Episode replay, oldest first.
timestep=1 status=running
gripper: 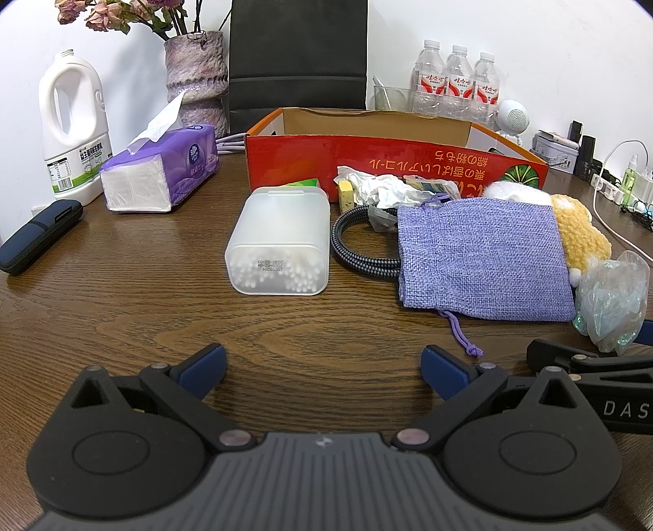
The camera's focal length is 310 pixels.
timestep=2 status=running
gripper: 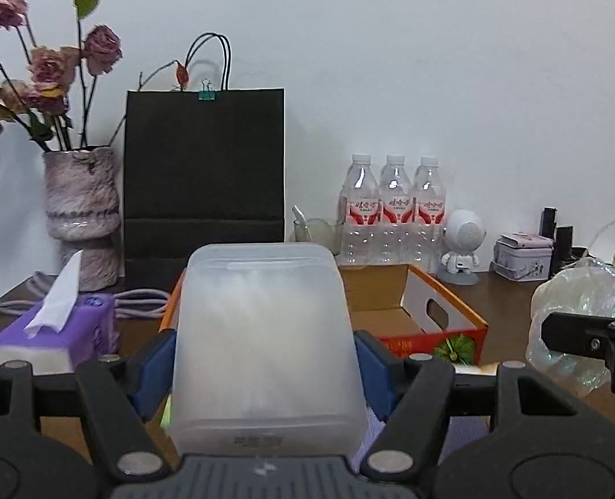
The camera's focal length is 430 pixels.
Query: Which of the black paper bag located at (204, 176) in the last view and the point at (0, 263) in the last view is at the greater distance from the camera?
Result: Of the pair the black paper bag located at (204, 176) in the last view and the point at (0, 263) in the last view, the one farther out is the point at (0, 263) in the last view.
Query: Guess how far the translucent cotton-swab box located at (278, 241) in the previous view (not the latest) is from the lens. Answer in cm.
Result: Looking through the camera, the translucent cotton-swab box located at (278, 241) in the previous view (not the latest) is about 17.7 centimetres away.
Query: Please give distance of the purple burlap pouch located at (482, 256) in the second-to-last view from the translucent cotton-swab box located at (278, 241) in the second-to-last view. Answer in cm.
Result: The distance from the purple burlap pouch located at (482, 256) in the second-to-last view to the translucent cotton-swab box located at (278, 241) in the second-to-last view is 13.5 centimetres.
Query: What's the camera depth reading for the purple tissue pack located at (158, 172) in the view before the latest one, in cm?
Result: The purple tissue pack located at (158, 172) in the view before the latest one is at a depth of 26.2 centimetres.
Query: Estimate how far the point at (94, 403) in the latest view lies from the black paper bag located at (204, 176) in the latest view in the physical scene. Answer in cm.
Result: The direct distance between the black paper bag located at (204, 176) in the latest view and the point at (94, 403) in the latest view works out to 58.3 centimetres.
